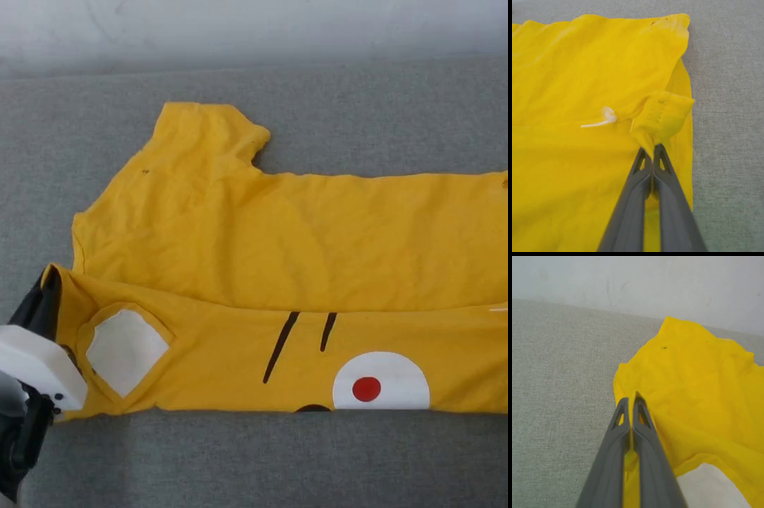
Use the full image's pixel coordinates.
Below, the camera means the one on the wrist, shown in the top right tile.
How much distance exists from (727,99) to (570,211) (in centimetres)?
14.3

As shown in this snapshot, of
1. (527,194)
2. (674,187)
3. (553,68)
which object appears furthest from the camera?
(553,68)

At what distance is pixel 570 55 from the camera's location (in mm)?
175

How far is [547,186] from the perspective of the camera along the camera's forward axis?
119mm

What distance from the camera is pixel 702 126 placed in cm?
13.1

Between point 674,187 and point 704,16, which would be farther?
point 704,16

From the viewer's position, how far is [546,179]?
0.122 meters

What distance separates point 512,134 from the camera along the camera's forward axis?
0.139 m

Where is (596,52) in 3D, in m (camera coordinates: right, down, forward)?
(-0.041, -0.073, 0.174)

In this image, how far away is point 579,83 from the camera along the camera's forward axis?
6.18 inches

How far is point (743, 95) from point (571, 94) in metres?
0.146

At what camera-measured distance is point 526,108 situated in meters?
0.153

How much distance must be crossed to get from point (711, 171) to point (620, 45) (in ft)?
0.475

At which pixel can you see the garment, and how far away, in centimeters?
(552, 88), 15.9 centimeters

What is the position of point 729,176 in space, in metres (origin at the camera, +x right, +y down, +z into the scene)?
(0.063, 0.034, 0.113)

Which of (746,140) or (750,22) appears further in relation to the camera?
(750,22)

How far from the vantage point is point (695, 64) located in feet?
0.531

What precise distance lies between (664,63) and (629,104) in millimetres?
50
